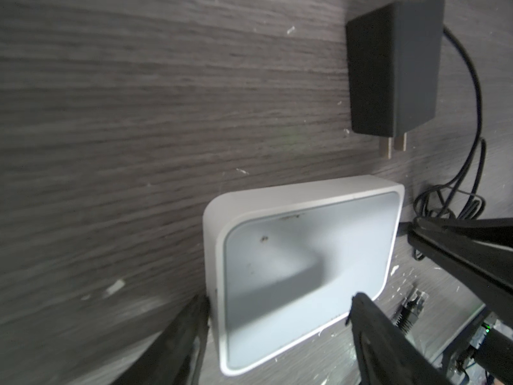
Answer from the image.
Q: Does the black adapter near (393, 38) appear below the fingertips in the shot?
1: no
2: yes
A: 1
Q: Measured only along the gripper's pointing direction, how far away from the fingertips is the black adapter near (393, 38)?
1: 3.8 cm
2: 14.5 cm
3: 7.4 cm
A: 1
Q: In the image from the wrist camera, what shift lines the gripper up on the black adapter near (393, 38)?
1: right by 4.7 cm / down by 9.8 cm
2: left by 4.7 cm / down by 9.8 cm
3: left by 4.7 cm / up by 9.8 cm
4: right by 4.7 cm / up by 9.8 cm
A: 4
